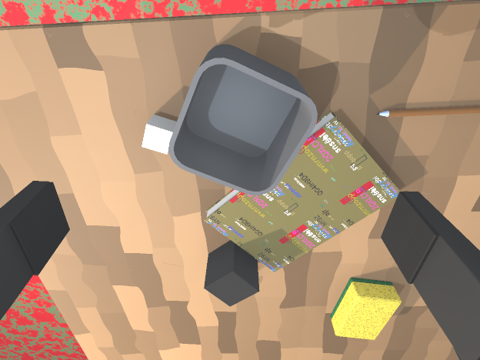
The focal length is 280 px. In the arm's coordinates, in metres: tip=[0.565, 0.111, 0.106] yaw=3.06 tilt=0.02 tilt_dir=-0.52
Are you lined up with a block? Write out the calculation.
Block: at (158, 134)
Where the gripper would land: (236, 71)
Gap right in the image ≈ -0.074 m
Gap up in the image ≈ -0.057 m
Image right, in the arm's axes = (cos(yaw), sin(yaw)) = (cos(3.06), sin(3.06)) = (-0.997, 0.082)
Image up, in the arm's axes = (-sin(yaw), cos(yaw)) = (-0.082, -0.997)
Move = gap right × image right + gap up × image up = -0.074 × (-0.997, 0.082) + (-0.057) × (-0.082, -0.997) = (0.078, 0.051) m
New position = tip + move = (0.565, 0.111) + (0.078, 0.051) = (0.643, 0.162) m
Distance to move = √(0.078² + 0.051²) = 0.093 m
Lined up (within 0.02 m)? 0.093 ≥ 0.02, so no
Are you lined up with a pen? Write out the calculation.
Pen: at (446, 111)
Where the gripper would land: (236, 71)
Gap right in the image ≈ 0.208 m
Gap up in the image ≈ -0.029 m
Image right, in the arm's axes = (cos(yaw), sin(yaw)) = (cos(3.06), sin(3.06)) = (-0.997, 0.082)
Image up, in the arm's axes = (-sin(yaw), cos(yaw)) = (-0.082, -0.997)
Move = gap right × image right + gap up × image up = 0.208 × (-0.997, 0.082) + (-0.029) × (-0.082, -0.997) = (-0.205, 0.046) m
New position = tip + move = (0.565, 0.111) + (-0.205, 0.046) = (0.360, 0.157) m
Distance to move = √((-0.205)² + 0.046²) = 0.210 m
Lined up (within 0.02 m)? 0.210 ≥ 0.02, so no
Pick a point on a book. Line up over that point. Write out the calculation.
Book: at (306, 198)
Where the gripper would land: (236, 71)
Gap right in the image ≈ 0.085 m
Gap up in the image ≈ -0.134 m
Image right, in the arm's axes = (cos(yaw), sin(yaw)) = (cos(3.06), sin(3.06)) = (-0.997, 0.082)
Image up, in the arm's axes = (-sin(yaw), cos(yaw)) = (-0.082, -0.997)
Move = gap right × image right + gap up × image up = 0.085 × (-0.997, 0.082) + (-0.134) × (-0.082, -0.997) = (-0.074, 0.141) m
New position = tip + move = (0.565, 0.111) + (-0.074, 0.141) = (0.491, 0.252) m
Distance to move = √((-0.074)² + 0.141²) = 0.159 m
Lined up before the move (within 0.02 m)? 0.159 ≥ 0.02, so no
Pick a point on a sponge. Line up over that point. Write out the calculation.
Sponge: at (364, 308)
Where the gripper would land: (236, 71)
Gap right in the image ≈ 0.192 m
Gap up in the image ≈ -0.311 m
Image right, in the arm's axes = (cos(yaw), sin(yaw)) = (cos(3.06), sin(3.06)) = (-0.997, 0.082)
Image up, in the arm's axes = (-sin(yaw), cos(yaw)) = (-0.082, -0.997)
Move = gap right × image right + gap up × image up = 0.192 × (-0.997, 0.082) + (-0.311) × (-0.082, -0.997) = (-0.166, 0.326) m
New position = tip + move = (0.565, 0.111) + (-0.166, 0.326) = (0.399, 0.437) m
Distance to move = √((-0.166)² + 0.326²) = 0.366 m
Lined up before the move (within 0.02 m)? 0.366 ≥ 0.02, so no
